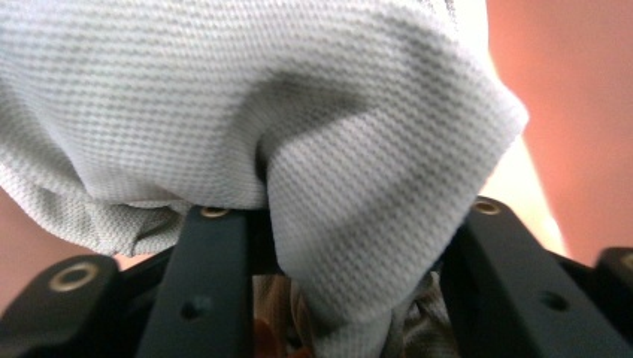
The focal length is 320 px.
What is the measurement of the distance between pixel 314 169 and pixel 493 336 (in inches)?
1.84

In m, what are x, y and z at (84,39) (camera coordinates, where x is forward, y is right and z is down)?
(0.057, -0.041, -0.025)

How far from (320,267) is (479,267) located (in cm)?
3.3

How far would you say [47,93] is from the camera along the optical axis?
62 millimetres

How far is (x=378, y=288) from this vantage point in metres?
0.067

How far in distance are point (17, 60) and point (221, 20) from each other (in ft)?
0.130

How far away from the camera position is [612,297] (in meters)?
0.061

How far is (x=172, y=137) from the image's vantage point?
6.4 cm

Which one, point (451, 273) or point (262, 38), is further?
point (451, 273)

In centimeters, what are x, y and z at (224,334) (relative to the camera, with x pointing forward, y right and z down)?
(5.0, -1.4, 2.5)

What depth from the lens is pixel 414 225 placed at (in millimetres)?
63

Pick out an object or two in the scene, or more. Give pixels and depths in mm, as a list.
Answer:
- cloth (247, 112): 62 mm

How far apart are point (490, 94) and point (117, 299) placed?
0.260ft

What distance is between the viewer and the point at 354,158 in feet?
0.203

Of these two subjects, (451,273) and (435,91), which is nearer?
(435,91)

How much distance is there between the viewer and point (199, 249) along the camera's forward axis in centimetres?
6.7

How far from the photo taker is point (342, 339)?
76mm
